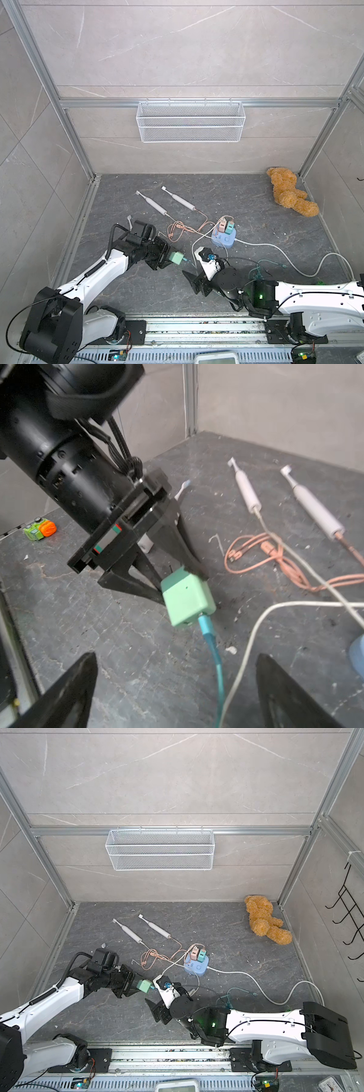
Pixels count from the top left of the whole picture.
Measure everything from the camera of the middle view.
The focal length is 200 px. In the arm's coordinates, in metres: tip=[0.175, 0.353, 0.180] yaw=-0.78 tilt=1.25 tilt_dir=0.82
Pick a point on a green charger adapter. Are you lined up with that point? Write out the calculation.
Green charger adapter: pixel (187, 600)
Spot straight below the gripper: (193, 720)
Gap right in the image ≈ 0.001 m
Gap up in the image ≈ 0.066 m
Image right, in the arm's axes = (cos(yaw), sin(yaw)) = (cos(-0.78), sin(-0.78)) = (0.711, -0.703)
Image up, in the arm's axes = (-sin(yaw), cos(yaw)) = (0.703, 0.711)
Move = gap right * image right + gap up * image up = 0.001 * (0.711, -0.703) + 0.066 * (0.703, 0.711) = (0.047, 0.046) m
Goal = tip + move = (0.175, 0.353) + (0.047, 0.046) = (0.222, 0.399) m
Length of the move = sqrt(0.047^2 + 0.046^2) = 0.066 m
Lined up (within 0.02 m)? 0.066 >= 0.02, so no
